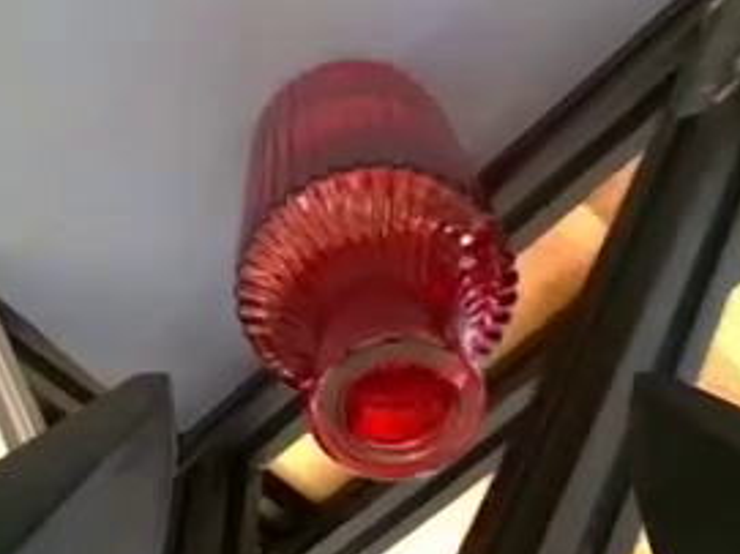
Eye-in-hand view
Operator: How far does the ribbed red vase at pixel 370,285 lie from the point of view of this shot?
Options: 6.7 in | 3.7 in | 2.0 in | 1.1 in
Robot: 6.7 in
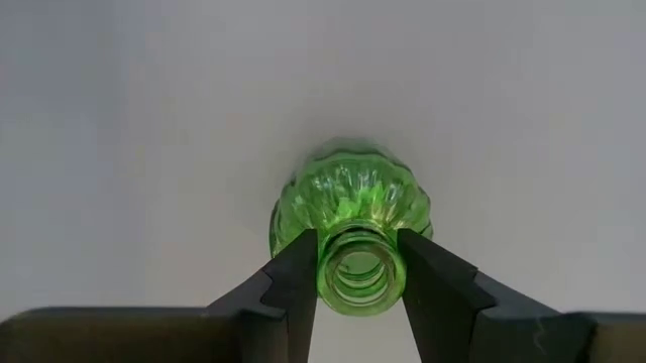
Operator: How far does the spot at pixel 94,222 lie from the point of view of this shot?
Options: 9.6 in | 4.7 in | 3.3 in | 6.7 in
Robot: 6.7 in
